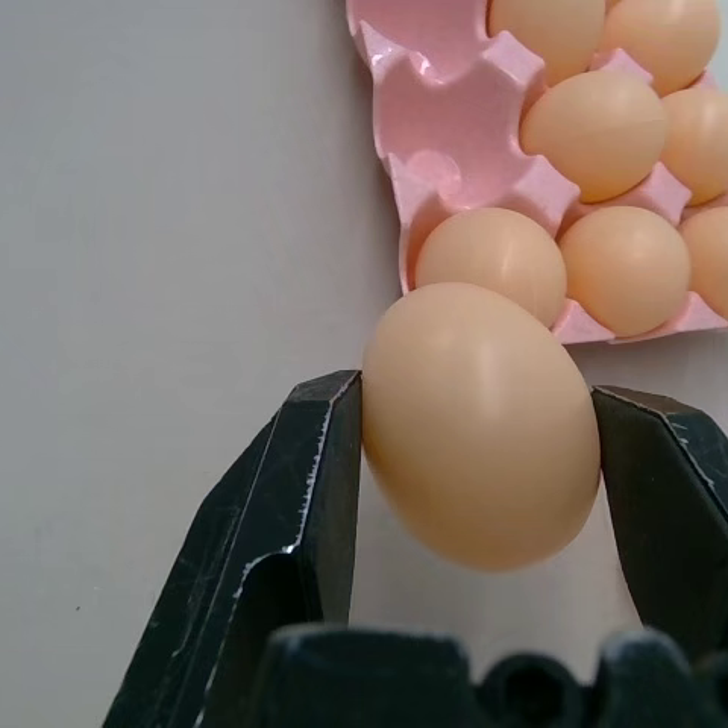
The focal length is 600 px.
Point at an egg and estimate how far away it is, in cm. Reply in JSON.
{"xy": [481, 425], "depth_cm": 8.9}
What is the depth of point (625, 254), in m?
0.173
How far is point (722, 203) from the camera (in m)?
0.209
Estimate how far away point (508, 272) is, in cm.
15.4
